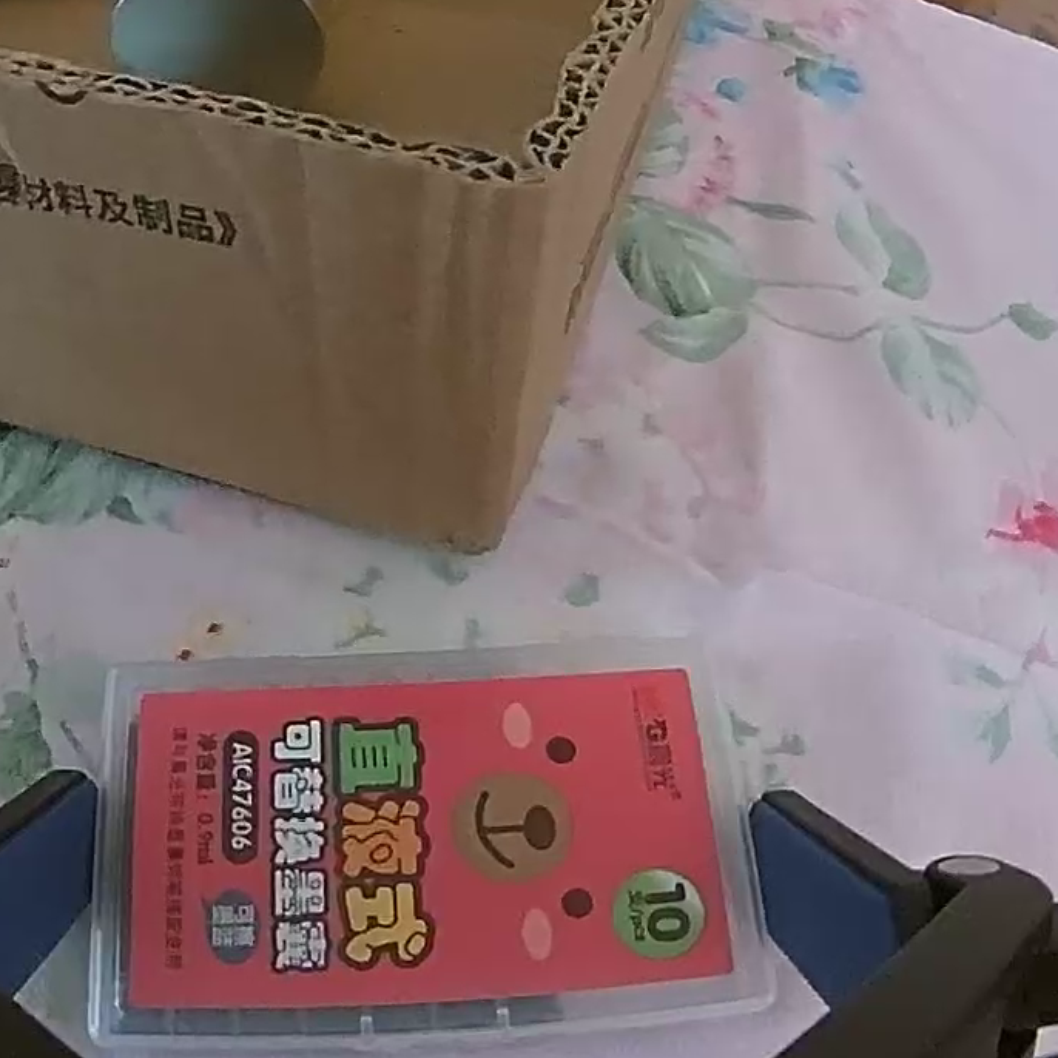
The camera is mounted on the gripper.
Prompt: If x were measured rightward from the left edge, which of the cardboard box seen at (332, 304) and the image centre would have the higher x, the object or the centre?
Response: the centre

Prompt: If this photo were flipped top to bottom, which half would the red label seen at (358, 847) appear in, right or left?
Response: left

